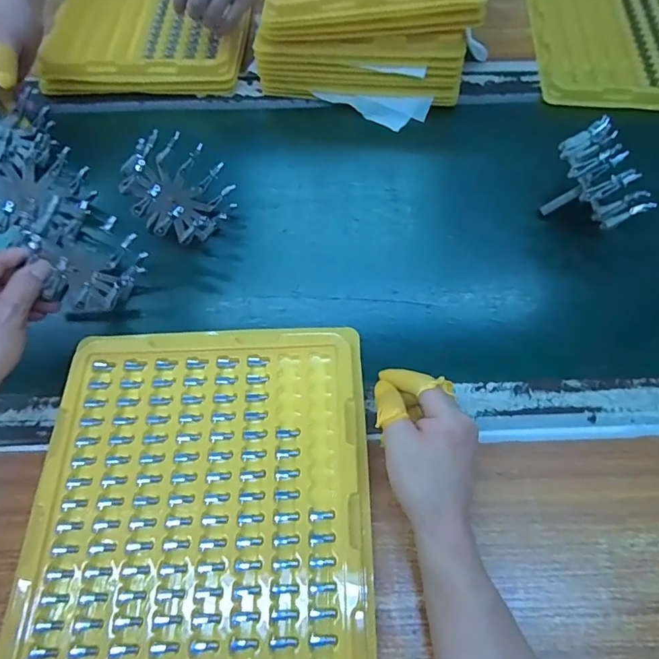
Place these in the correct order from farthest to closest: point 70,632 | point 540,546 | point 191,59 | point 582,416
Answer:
point 191,59 → point 582,416 → point 540,546 → point 70,632

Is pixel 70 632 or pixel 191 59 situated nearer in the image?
pixel 70 632

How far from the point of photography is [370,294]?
496 millimetres

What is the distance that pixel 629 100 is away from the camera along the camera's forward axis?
60.4cm

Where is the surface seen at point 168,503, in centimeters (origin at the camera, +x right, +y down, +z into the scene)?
(-12.6, 13.8, 37.0)

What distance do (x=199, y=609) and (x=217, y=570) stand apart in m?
0.027

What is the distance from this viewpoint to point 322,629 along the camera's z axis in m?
0.327

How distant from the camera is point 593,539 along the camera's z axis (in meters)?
0.369

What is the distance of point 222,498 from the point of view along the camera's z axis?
36.9 centimetres

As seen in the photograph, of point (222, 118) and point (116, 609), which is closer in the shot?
point (116, 609)

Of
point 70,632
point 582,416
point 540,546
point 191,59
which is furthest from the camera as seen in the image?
point 191,59

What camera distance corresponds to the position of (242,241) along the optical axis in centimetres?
53.4

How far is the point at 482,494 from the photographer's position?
0.395 m

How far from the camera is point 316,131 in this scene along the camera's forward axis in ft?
2.031

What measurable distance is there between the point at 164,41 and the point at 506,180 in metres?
0.506

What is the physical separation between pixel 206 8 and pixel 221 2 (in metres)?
0.020

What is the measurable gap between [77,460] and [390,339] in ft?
0.974

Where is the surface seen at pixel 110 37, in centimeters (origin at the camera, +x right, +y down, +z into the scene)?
(-30.7, -41.2, 67.6)

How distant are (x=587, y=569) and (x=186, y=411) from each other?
35.7cm

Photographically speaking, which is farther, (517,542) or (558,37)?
(558,37)

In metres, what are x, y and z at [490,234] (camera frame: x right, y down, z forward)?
(0.188, -0.109, 0.528)

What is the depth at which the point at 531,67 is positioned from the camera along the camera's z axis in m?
0.653

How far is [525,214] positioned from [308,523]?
41.8 cm
